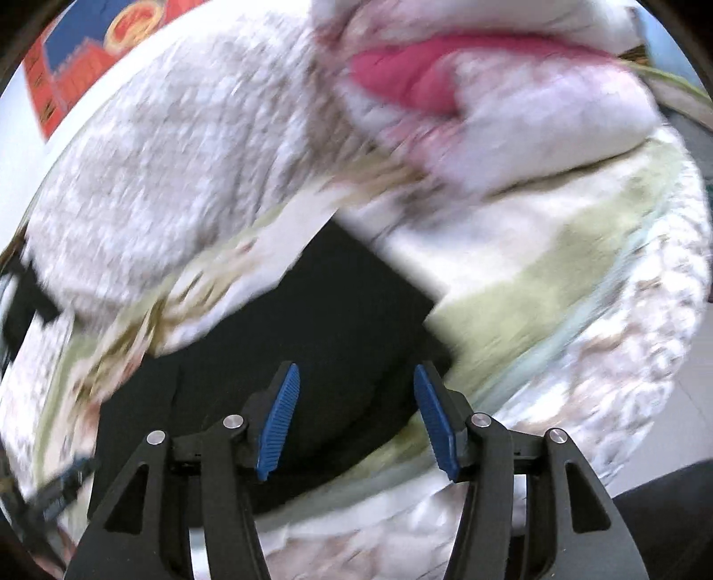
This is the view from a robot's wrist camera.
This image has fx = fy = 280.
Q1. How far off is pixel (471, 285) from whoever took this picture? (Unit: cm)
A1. Roughly 15.9 cm

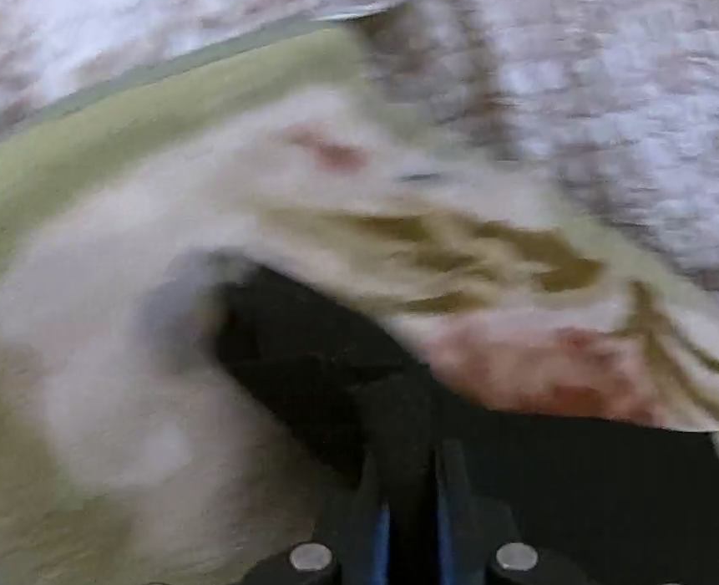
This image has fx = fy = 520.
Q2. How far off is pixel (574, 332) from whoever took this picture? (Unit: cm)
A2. Roughly 34.4 cm

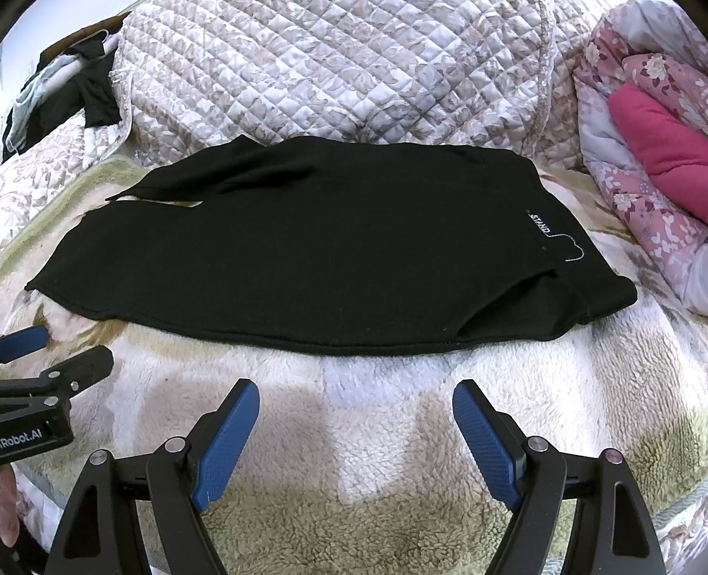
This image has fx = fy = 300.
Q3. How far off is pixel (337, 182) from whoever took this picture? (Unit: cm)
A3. Roughly 27.0 cm

